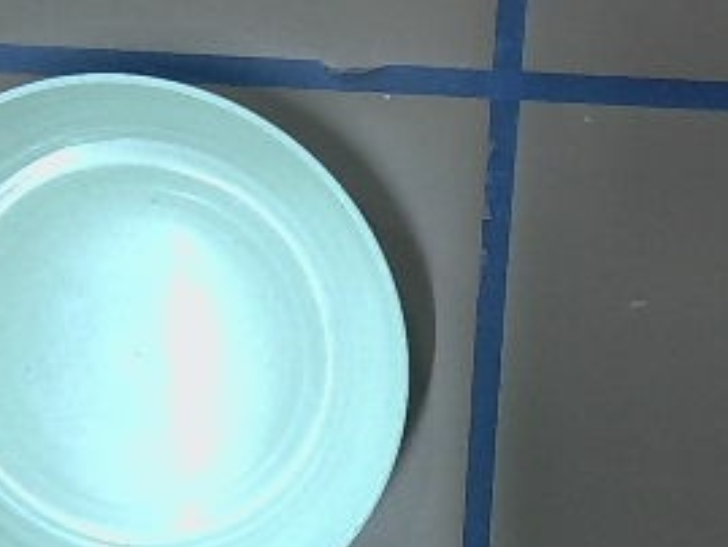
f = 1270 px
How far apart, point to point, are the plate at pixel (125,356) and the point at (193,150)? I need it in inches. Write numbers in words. three inches
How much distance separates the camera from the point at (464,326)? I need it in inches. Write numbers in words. seventeen inches
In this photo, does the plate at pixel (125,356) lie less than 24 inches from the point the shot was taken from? yep
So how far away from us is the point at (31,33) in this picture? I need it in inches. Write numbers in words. seventeen inches
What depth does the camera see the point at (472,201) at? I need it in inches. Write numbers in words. seventeen inches
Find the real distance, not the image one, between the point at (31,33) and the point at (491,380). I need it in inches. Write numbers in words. eight inches
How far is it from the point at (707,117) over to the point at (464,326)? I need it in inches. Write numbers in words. four inches
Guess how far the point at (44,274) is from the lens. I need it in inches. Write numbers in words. eighteen inches
